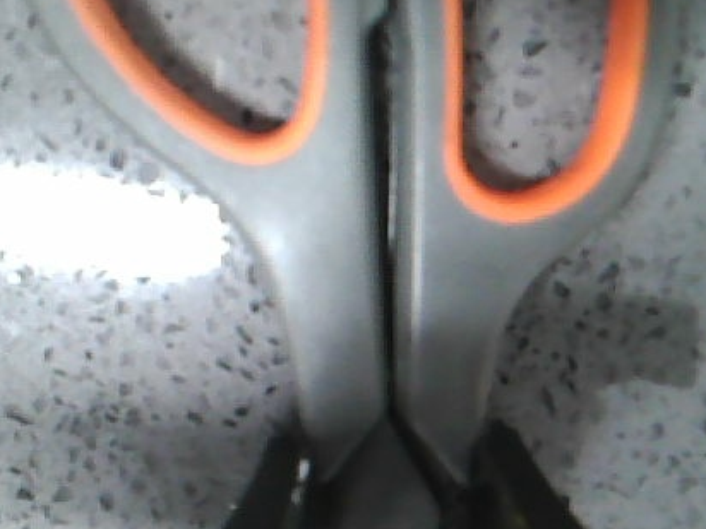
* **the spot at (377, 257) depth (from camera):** 107 millimeters
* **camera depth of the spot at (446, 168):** 104 millimeters
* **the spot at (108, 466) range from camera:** 125 millimeters
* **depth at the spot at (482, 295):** 109 millimeters
